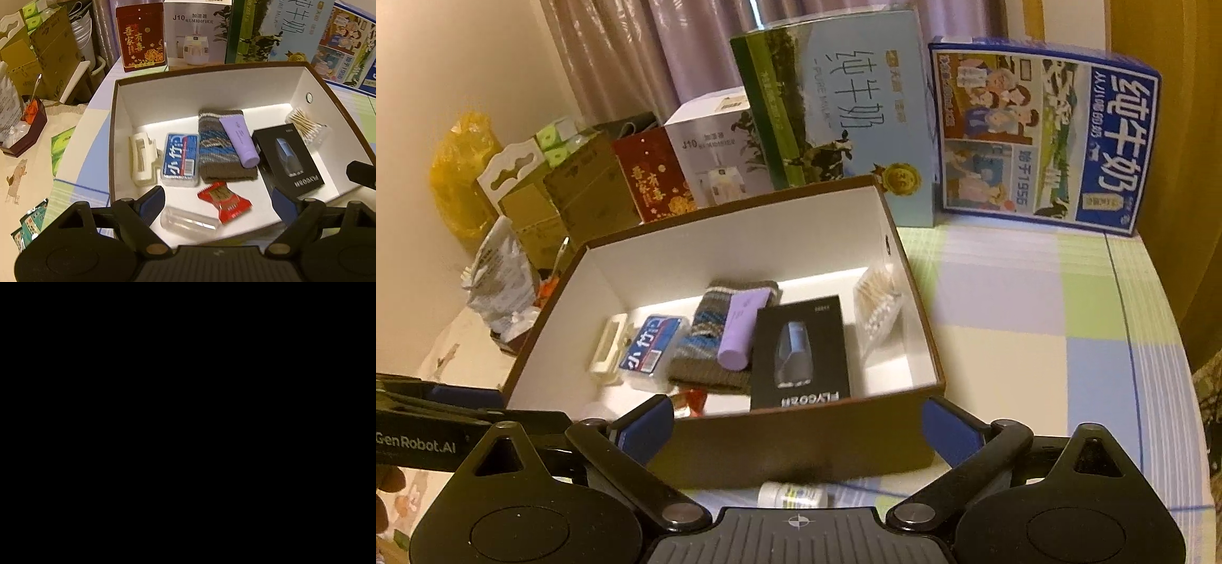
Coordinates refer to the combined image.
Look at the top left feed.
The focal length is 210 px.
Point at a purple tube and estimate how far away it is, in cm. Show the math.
Pixel: (240, 138)
Edge pixels: (231, 144), (250, 135)
Size in the image = sqrt((250 - 231)^2 + (144 - 135)^2) = 21 px
Real size: about 3.3 cm
Depth = focal length * real size / size in the image = 210 * 3.3 / 21 = 33.0 cm
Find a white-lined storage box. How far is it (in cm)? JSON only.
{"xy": [212, 95], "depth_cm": 36.7}
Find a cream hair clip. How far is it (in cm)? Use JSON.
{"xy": [143, 155], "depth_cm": 31.8}
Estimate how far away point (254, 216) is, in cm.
30.2
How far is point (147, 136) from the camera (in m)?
0.338
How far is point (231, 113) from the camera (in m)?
0.395
